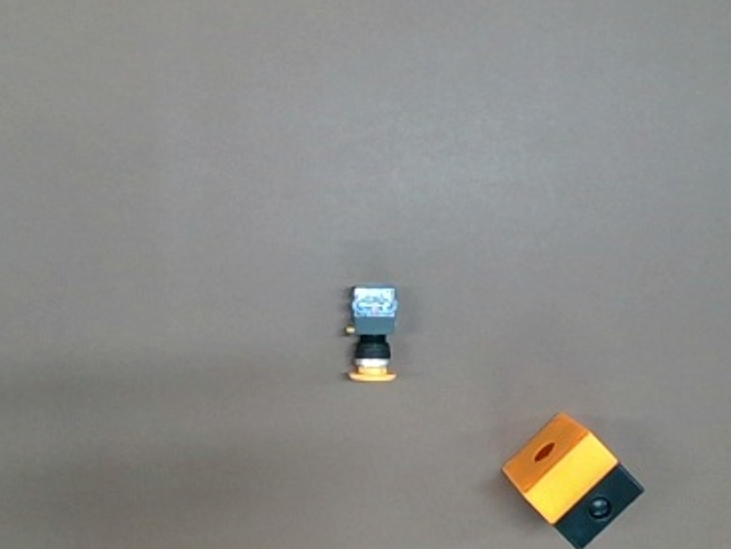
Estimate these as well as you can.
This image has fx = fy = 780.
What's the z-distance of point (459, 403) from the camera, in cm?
65.6 cm.
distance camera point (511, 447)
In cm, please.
66.1 cm.
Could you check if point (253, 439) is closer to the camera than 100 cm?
Yes.
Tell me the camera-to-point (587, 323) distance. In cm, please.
65.9 cm.
